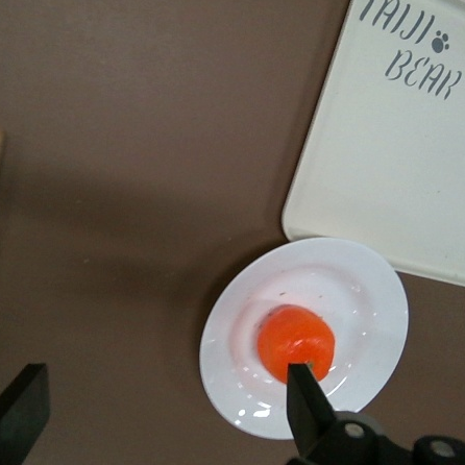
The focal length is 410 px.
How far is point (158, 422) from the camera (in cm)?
42.2
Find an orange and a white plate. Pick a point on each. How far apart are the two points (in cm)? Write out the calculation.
Orange: at (293, 337), depth ≈ 37.9 cm
White plate: at (335, 277), depth ≈ 41.8 cm
Gap in the image plane ≈ 7.3 cm
Depth gap = 41.8 - 37.9 = 3.9 cm
Distance = sqrt(gap in the image plane^2 + depth gap^2) = sqrt(7.3^2 + 3.9^2) = 8.3 cm
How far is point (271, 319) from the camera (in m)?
0.41
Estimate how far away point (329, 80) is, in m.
0.37
